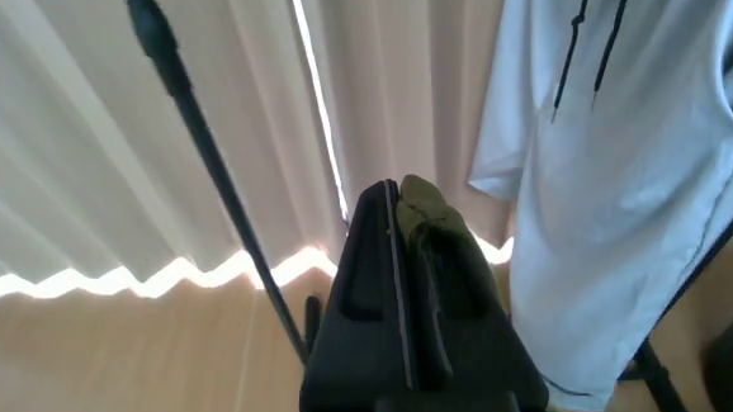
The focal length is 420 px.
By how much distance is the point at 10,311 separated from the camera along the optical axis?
115.7cm

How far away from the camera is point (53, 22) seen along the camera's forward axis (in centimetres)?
60.2

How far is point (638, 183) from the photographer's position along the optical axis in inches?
12.16

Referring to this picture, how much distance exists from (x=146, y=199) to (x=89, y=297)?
19.25 inches

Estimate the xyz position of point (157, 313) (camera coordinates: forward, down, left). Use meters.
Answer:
(1.088, 0.285, 0.552)

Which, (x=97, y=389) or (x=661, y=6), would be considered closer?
(x=661, y=6)

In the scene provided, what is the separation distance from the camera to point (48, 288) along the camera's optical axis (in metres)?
1.152

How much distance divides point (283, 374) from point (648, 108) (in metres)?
0.882

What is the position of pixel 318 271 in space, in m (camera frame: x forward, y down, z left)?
(1.085, 0.172, 0.125)

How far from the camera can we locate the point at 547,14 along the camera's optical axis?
508 mm

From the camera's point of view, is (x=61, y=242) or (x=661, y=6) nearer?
(x=661, y=6)

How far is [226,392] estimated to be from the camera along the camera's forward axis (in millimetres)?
934

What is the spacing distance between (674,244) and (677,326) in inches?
30.77

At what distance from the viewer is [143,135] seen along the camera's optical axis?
0.753m

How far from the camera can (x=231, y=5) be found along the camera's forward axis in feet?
1.913

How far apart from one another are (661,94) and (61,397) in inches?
50.44

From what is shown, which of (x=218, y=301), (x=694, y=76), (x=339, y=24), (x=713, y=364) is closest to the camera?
(x=694, y=76)

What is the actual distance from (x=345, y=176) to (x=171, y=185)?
35.9 centimetres

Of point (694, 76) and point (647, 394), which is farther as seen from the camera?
point (647, 394)

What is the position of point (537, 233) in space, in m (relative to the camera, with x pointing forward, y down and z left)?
(0.558, 0.037, -0.230)

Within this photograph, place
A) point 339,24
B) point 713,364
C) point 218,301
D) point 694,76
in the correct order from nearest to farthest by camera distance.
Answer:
1. point 694,76
2. point 339,24
3. point 713,364
4. point 218,301

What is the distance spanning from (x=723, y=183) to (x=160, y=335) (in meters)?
1.142

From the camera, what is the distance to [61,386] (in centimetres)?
99.5
